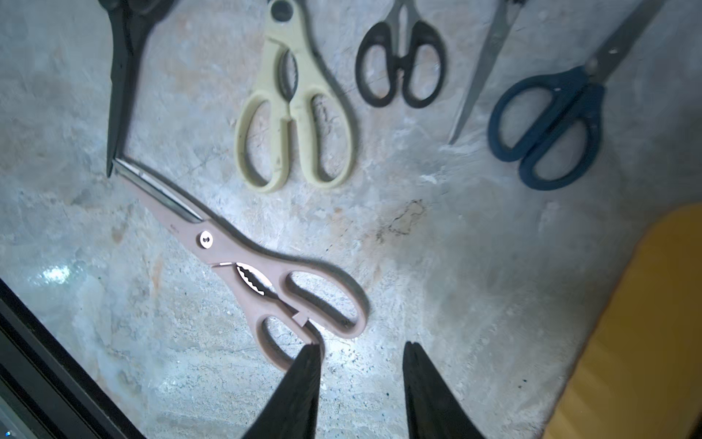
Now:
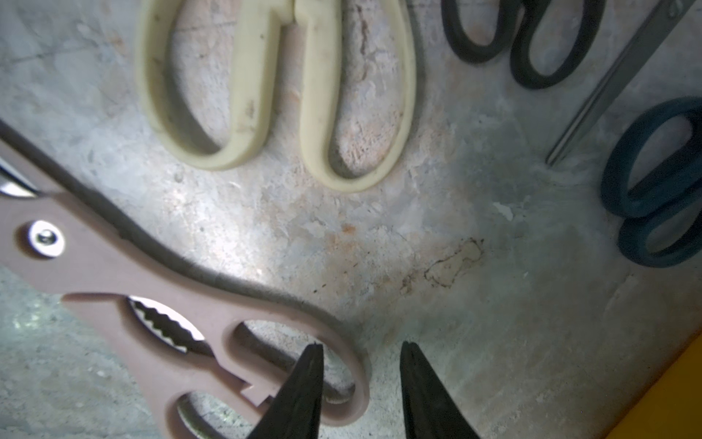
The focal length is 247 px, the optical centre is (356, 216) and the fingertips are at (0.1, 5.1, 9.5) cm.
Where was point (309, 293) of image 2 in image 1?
[323, 251]
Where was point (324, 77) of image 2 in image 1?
[307, 137]
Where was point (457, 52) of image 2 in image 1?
[373, 104]
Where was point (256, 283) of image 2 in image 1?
[295, 250]
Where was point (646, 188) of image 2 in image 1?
[523, 139]
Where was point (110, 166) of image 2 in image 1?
[227, 203]
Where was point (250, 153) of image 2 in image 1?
[281, 180]
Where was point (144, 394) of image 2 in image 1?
[248, 323]
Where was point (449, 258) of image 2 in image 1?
[402, 215]
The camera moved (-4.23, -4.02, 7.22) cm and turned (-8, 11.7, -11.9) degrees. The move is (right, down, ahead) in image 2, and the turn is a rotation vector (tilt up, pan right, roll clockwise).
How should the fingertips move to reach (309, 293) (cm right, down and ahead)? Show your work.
In image 1: (323, 251)
Lens distortion: small
Corrected for the turn = (323, 251) rotated by (8, -11.7, 11.9) degrees = (267, 204)
Shift in y = 204 − 293 = -89 px
Pixels from centre = 204 − 216 = -12 px
Depth = (focal length × move down − pixels from centre × move ahead) / shift = (247 × (-4.02) − (-12) × 7.22) / (-89) = (-992.94 − (-86.64)) / (-89) = -906.3 / (-89) = 10.2 cm
Right of the camera ≈ -2.0 cm
Down from the camera ≈ 3.0 cm
From the fingertips = (right, down, depth) − fingertips = (-2.0, 3.0, 10.2) − (0.1, 5.1, 9.5) = (-2.1, -2.1, 0.7) cm
If I closed now, would that point be between the fingertips? no
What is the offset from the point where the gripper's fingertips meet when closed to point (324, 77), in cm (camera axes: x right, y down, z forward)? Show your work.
In image 1: (307, 137)
Lens distortion: small
Corrected for the turn = (307, 137) rotated by (8, -11.7, 11.9) degrees = (271, 76)
Shift in x = 271 − 324 = -53 px
Pixels from centre = 271 − 356 = -85 px
Depth = (focal length × move right − pixels from centre × move ahead) / shift = (247 × (-4.23) − (-85) × 7.22) / (-53) = (-1044.81 − (-613.7)) / (-53) = -431.11 / (-53) = 8.1 cm
Right of the camera ≈ -1.1 cm
Down from the camera ≈ -4.2 cm
From the fingertips = (right, down, depth) − fingertips = (-1.1, -4.2, 8.1) − (0.1, 5.1, 9.5) = (-1.2, -9.3, -1.4) cm
If I closed now, would that point be between the fingertips? no
